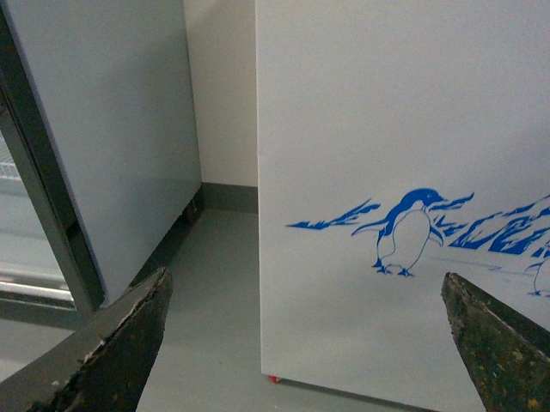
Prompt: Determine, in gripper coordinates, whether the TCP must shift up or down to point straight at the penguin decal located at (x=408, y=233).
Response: down

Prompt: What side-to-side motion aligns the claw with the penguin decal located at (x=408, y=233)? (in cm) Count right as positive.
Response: 14.9

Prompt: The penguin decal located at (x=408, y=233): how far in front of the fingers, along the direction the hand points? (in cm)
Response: 25.7

